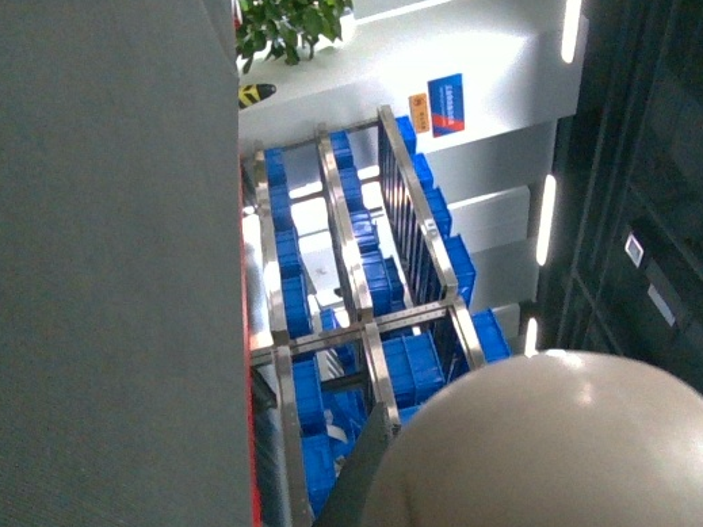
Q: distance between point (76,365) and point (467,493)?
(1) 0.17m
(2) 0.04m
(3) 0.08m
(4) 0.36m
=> 4
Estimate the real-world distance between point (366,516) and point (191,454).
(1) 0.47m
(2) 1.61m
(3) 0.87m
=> 1
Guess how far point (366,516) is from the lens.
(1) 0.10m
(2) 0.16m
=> 1
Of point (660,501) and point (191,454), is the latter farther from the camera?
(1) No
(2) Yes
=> 2
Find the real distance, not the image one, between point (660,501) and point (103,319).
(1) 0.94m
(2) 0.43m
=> 2
